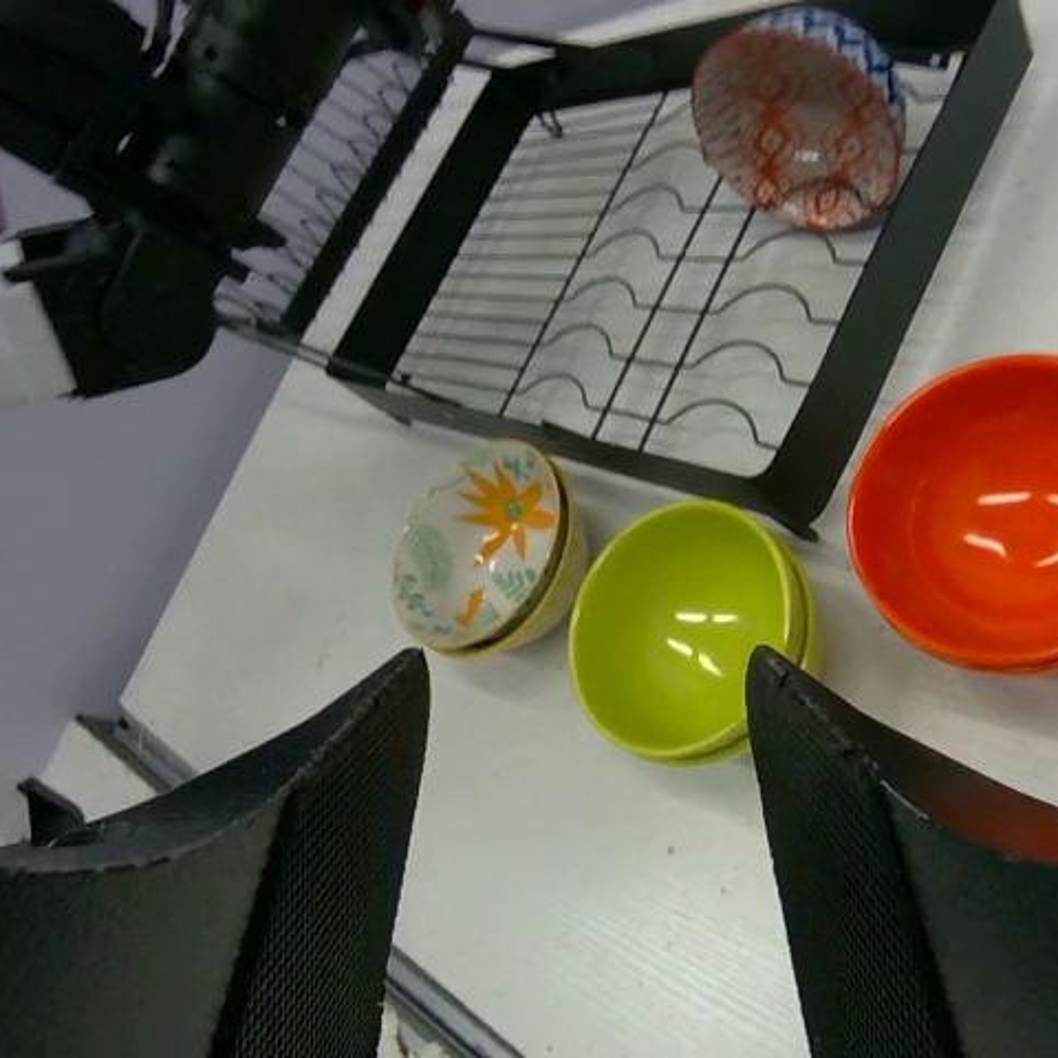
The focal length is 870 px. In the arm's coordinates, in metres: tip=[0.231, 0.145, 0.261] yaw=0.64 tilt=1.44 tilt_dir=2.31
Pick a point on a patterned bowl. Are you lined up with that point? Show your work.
Patterned bowl: pixel (796, 100)
Spot straight below the gripper: (984, 862)
Gap right in the picture: about 0.003 m
Gap up in the picture: about 0.378 m
Picture right, in the arm's axes = (cos(yaw), sin(yaw)) = (cos(0.64), sin(0.64)) = (0.802, 0.597)
Picture up, in the arm's axes = (-sin(yaw), cos(yaw)) = (-0.597, 0.802)
Move = gap right * picture right + gap up * picture up = 0.003 * (0.802, 0.597) + 0.378 * (-0.597, 0.802) = (-0.223, 0.305) m
Target = tip + move = (0.231, 0.145) + (-0.223, 0.305) = (0.008, 0.450) m
Length of the move = sqrt((-0.223)^2 + 0.305^2) = 0.378 m
Lined up (within 0.02 m)? 0.378 >= 0.02, so no
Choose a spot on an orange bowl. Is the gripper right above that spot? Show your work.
Orange bowl: pixel (1023, 497)
Spot straight below the gripper: (984, 862)
Gap right in the picture: about 0.051 m
Gap up in the picture: about 0.120 m
Picture right, in the arm's axes = (cos(yaw), sin(yaw)) = (cos(0.64), sin(0.64)) = (0.802, 0.597)
Picture up, in the arm's axes = (-sin(yaw), cos(yaw)) = (-0.597, 0.802)
Move = gap right * picture right + gap up * picture up = 0.051 * (0.802, 0.597) + 0.120 * (-0.597, 0.802) = (-0.031, 0.127) m
Target = tip + move = (0.231, 0.145) + (-0.031, 0.127) = (0.200, 0.272) m
Length of the move = sqrt((-0.031)^2 + 0.127^2) = 0.131 m
Lined up (within 0.02 m)? 0.131 >= 0.02, so no
